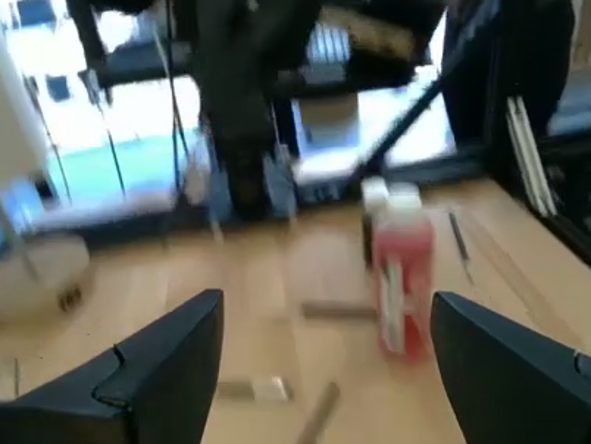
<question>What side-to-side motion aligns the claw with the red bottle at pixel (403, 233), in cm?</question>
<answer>8.3 to the right</answer>
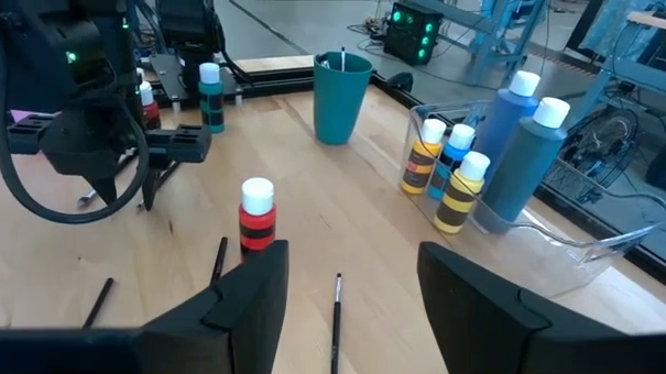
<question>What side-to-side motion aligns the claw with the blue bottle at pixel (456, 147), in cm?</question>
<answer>15.1 to the right</answer>
